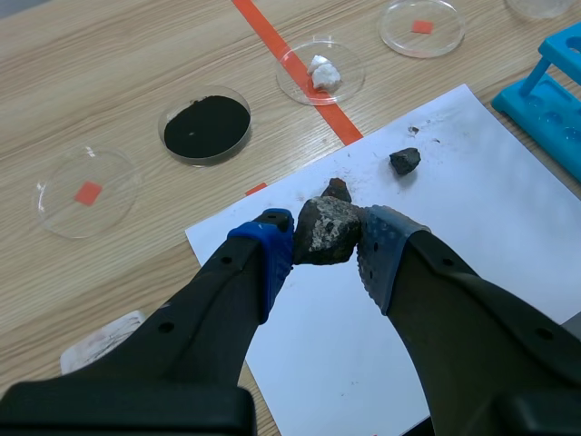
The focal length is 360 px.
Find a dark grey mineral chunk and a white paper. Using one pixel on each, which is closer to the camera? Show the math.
Dark grey mineral chunk: at (327, 230), depth: about 13.9 cm
White paper: at (454, 209), depth: about 29.3 cm
Comparison: 13.9 < 29.3
Closer: dark grey mineral chunk
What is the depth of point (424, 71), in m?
0.361
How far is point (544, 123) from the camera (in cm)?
30.8
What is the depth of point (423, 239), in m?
0.117
